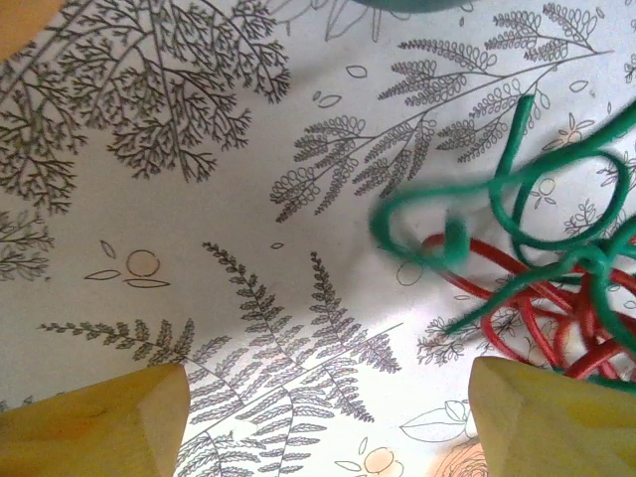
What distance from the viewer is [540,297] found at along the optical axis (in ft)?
0.407

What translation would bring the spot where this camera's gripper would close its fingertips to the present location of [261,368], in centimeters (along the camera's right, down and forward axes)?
(-1.9, 0.2, 1.6)

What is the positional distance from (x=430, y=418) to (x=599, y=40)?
0.423ft

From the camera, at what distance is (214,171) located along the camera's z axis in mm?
94

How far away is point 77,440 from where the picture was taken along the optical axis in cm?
6.2

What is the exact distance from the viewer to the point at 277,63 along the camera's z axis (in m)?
0.092

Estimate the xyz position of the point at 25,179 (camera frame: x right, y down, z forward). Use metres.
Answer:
(-0.065, -0.013, 0.084)

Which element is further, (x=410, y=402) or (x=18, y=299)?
(x=410, y=402)

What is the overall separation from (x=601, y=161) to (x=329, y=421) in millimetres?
120

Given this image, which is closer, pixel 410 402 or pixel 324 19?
pixel 324 19

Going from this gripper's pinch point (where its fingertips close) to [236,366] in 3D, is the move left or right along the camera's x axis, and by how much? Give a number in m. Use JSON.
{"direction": "left", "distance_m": 0.026}

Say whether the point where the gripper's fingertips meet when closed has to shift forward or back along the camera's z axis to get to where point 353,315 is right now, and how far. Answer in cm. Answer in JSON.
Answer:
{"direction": "forward", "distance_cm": 2.0}

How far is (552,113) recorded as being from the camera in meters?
0.115

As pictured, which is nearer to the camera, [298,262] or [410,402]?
[298,262]

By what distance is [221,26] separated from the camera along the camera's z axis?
0.087m

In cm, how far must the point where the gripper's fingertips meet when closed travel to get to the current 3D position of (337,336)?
2.1

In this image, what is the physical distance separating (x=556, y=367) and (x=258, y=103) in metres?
0.132

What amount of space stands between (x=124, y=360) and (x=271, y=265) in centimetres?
4.5

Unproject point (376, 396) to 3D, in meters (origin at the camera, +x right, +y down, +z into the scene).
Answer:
(0.017, 0.050, 0.123)

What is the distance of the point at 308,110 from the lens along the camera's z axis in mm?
97

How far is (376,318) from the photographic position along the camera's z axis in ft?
0.380

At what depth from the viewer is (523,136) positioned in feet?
0.374

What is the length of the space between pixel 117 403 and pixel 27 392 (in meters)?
0.042

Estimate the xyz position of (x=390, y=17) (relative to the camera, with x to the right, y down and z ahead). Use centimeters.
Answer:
(1.7, -5.5, 9.6)

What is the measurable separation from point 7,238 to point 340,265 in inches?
3.14
